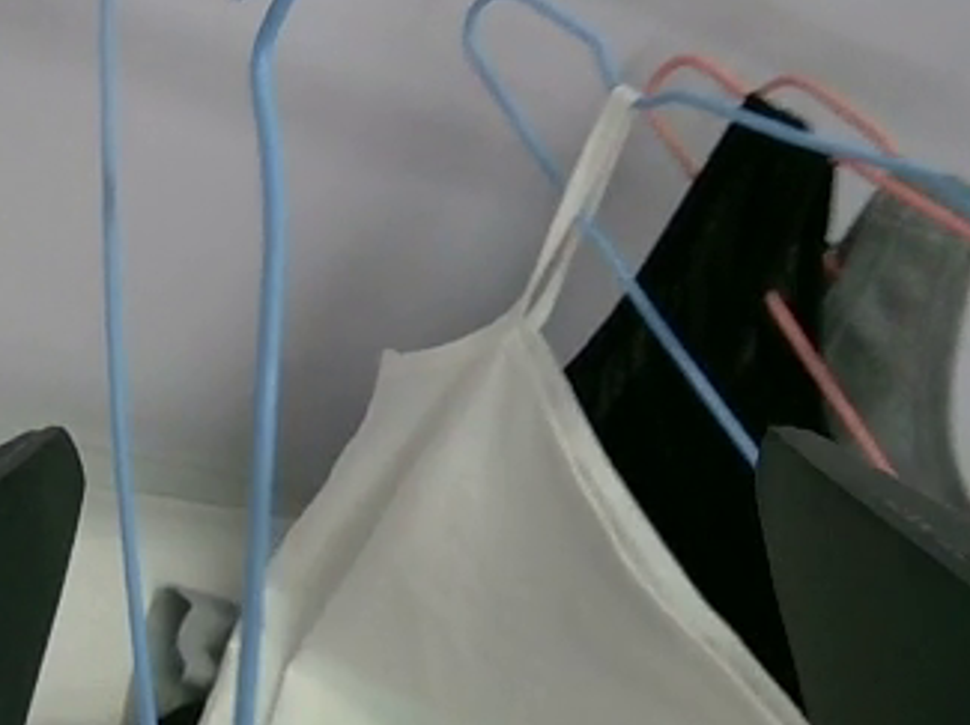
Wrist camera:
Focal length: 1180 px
Depth-wise, along the approach, the black garment @ 741,240 lies in front of the fingers by twenty-three centimetres.
Projected onto the approach axis, the distance from the fingertips to the white cloth @ 511,711 comes to eleven centimetres.
Laterally, the black garment @ 741,240 lies away from the gripper tips by twelve centimetres right.
The lateral move that lines the hand up with the white cloth @ 511,711 is four centimetres right.
